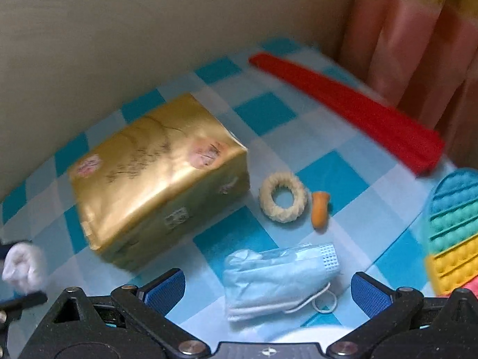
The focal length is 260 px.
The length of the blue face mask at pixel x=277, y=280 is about 8.5 cm.
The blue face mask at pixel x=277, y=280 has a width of 4.8 cm.
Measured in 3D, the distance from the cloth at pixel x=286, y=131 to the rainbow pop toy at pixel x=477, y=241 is 25.0 cm.
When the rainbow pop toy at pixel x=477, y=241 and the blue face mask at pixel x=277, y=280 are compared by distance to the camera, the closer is the blue face mask.
